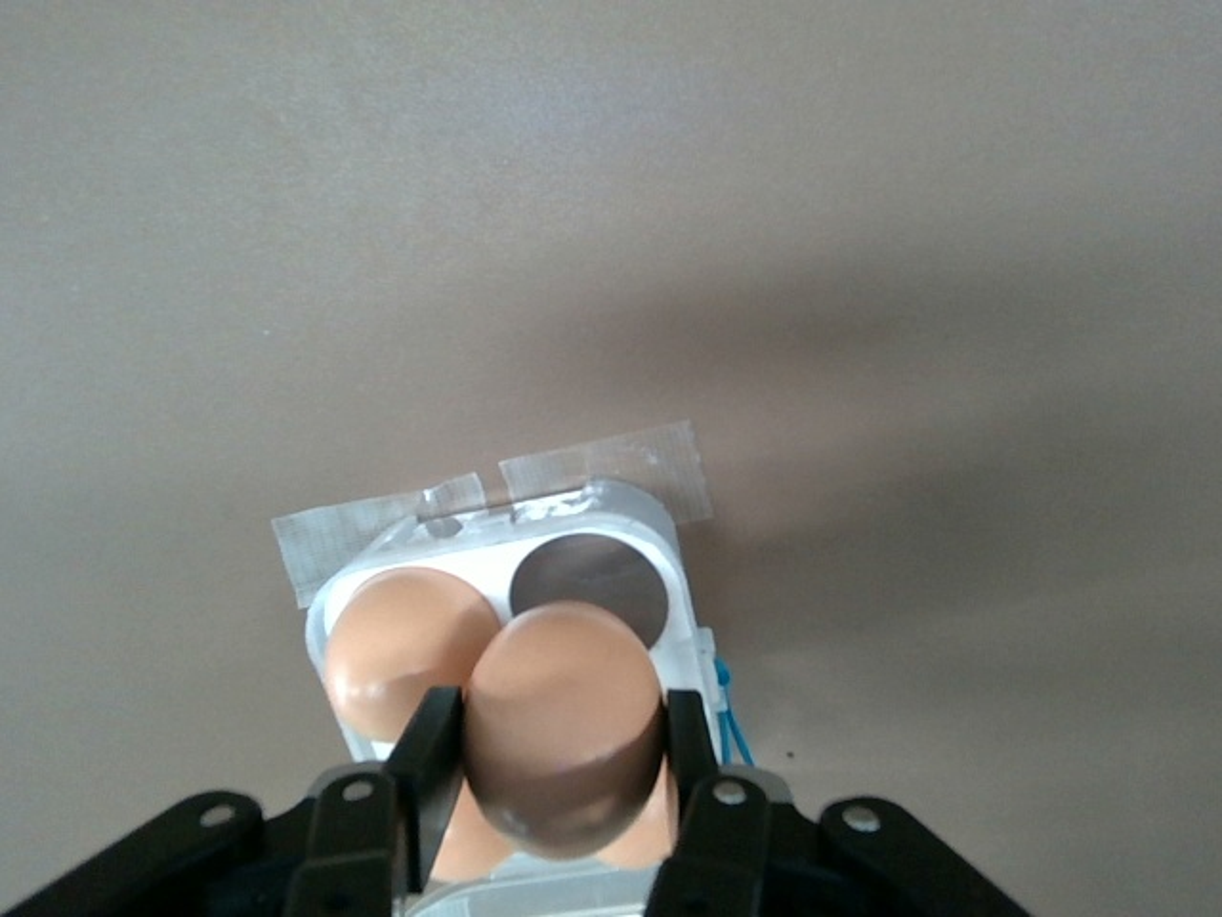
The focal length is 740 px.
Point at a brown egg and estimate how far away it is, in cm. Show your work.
Location: (413, 631)
Edge pixels: (351, 725), (451, 575)
Apparent size = √((451 - 351)² + (725 - 575)²) = 180 px
Real size ≈ 4.2 cm
Depth = focal length × real size / apparent size = 740 × 4.2 / 180 = 17.3 cm
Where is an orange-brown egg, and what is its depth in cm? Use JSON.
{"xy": [646, 841], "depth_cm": 17.8}
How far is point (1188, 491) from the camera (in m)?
0.208
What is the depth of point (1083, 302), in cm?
19.5
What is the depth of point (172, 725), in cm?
24.9
